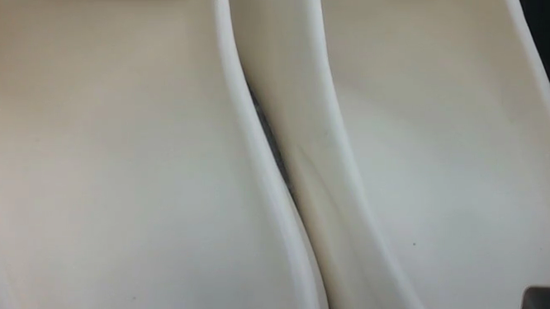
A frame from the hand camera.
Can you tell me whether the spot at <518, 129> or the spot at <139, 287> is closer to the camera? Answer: spot at <139, 287>
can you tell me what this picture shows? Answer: it's a close-up of smooth, cream-coloured pieces with curved raised rims sitting side by side, with a narrow dark gap between them.
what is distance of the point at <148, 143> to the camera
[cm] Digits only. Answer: 25.1
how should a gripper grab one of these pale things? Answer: pinch it by its raised edge
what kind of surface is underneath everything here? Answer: can't tell, it's almost all covered
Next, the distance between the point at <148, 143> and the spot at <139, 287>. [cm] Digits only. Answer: 4.9
